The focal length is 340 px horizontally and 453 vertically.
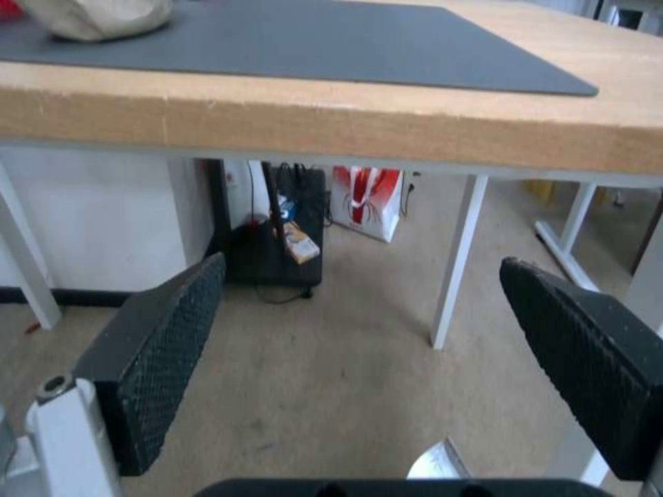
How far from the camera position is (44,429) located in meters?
0.056

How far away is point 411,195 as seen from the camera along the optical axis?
1.745 meters

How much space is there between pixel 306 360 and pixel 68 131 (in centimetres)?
88.1

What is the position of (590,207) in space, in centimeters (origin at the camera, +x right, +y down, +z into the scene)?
(137.3, -17.3, 177.1)

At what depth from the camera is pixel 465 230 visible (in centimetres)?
86.4

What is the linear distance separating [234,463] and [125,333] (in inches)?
32.56

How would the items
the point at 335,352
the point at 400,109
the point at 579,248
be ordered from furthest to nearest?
the point at 579,248 → the point at 335,352 → the point at 400,109

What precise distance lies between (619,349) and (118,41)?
1.015 ft

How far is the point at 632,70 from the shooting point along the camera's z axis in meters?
0.260

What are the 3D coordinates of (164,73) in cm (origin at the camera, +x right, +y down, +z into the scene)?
(-10.1, -7.9, 19.7)

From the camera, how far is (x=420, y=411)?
91.0 cm

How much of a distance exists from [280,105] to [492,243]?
1519mm

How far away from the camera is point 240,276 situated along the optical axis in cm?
113.0

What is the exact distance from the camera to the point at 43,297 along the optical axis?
3.265 ft

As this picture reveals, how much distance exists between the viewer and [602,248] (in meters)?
1.507

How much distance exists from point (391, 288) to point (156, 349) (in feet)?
3.962

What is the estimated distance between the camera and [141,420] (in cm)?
7.0

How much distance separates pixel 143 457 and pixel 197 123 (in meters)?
0.134

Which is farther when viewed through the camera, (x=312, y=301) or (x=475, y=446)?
(x=312, y=301)

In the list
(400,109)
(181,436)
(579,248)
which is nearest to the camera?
(400,109)

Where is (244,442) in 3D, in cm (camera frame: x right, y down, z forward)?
(-21.9, 35.7, 82.5)

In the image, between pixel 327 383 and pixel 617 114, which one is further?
pixel 327 383

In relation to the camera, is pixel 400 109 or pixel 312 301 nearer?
pixel 400 109
